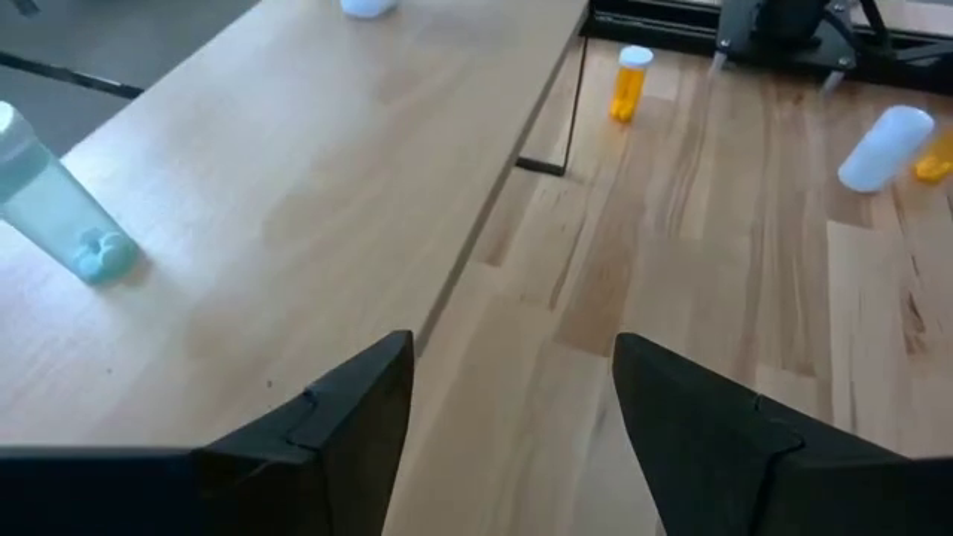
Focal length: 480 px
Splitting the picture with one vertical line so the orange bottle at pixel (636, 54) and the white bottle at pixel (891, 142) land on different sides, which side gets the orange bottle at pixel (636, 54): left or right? left
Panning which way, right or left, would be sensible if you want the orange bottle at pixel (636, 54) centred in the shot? right
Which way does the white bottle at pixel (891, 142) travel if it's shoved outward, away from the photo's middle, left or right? right
